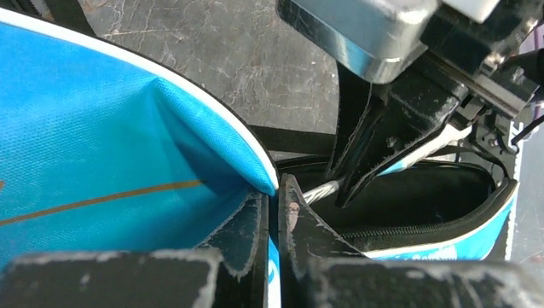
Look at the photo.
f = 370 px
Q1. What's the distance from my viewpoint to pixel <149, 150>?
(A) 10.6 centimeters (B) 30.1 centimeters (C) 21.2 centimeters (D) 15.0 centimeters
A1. (D)

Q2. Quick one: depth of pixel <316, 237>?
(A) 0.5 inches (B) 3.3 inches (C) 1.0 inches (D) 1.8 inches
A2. (B)

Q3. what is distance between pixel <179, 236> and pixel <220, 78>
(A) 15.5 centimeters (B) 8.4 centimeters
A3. (A)

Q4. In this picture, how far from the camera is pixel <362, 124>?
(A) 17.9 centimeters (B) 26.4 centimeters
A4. (A)

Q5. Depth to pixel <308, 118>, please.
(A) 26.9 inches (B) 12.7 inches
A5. (B)

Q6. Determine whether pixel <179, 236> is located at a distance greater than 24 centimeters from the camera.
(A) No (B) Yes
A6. (A)

